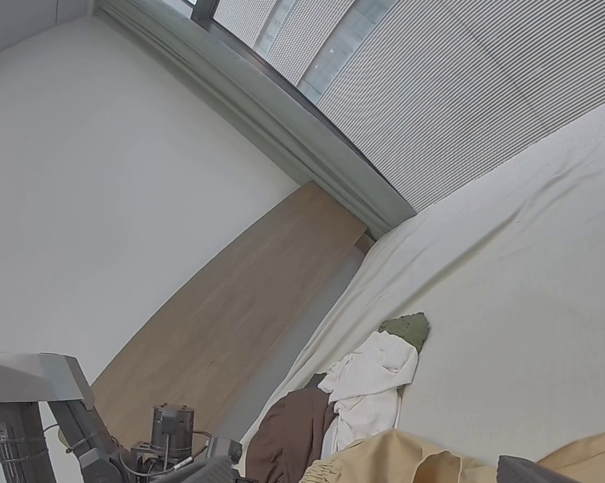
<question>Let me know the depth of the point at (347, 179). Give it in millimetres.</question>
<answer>1373</answer>
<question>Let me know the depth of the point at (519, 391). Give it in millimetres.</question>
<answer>224</answer>
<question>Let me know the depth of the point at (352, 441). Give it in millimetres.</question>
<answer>346</answer>
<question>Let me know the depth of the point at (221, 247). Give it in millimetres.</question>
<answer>1229</answer>
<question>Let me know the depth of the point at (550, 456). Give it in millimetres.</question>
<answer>124</answer>
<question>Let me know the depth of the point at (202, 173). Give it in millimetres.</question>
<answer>1371</answer>
